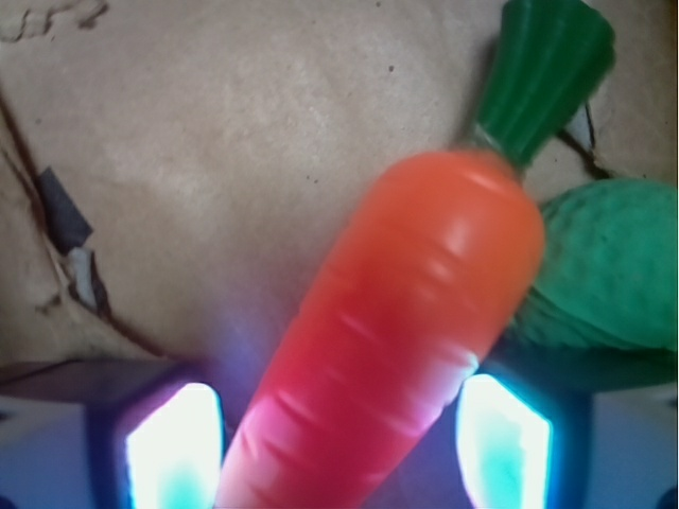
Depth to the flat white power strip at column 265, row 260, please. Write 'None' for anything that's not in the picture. None
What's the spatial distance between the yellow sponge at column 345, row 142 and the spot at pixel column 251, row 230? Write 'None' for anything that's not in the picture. None
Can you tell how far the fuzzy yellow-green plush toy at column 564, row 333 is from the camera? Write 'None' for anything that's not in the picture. None
Can you tell how far the carrot at column 397, row 328 is from the camera? Write 'None' for anything that's not in the picture. Approximately 5.5 cm
